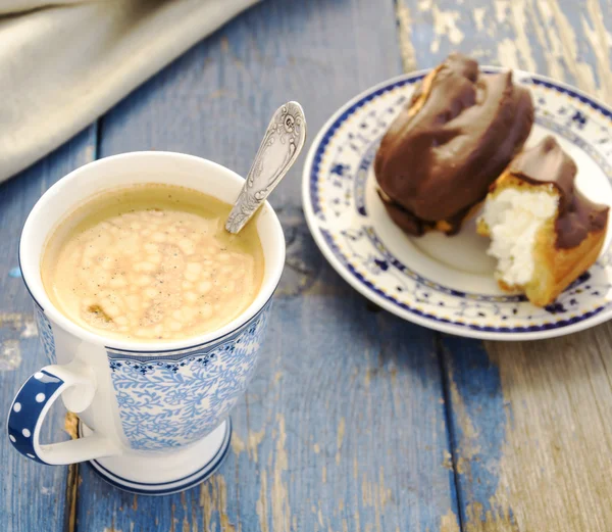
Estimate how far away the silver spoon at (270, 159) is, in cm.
73.2
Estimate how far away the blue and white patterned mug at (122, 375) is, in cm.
72.7
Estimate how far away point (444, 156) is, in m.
0.852
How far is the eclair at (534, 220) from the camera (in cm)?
83.6
